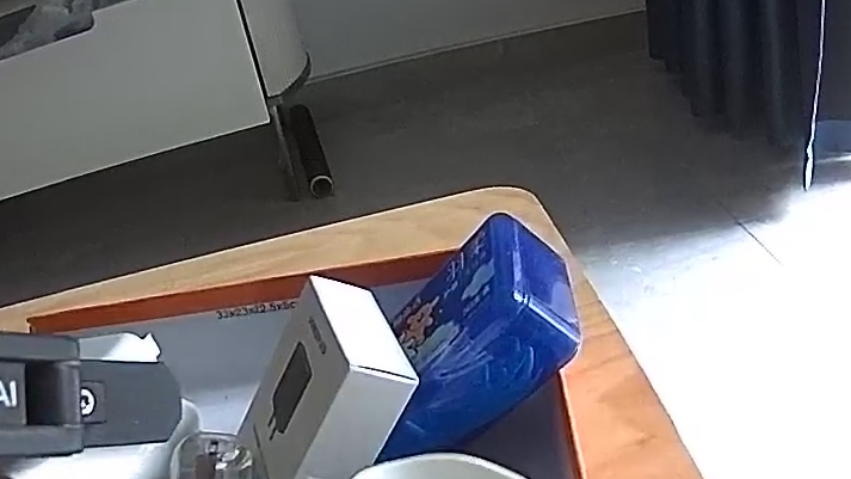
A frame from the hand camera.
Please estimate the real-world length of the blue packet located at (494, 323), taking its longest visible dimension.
8 cm, roughly.
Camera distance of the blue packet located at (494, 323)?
27 cm from the camera.
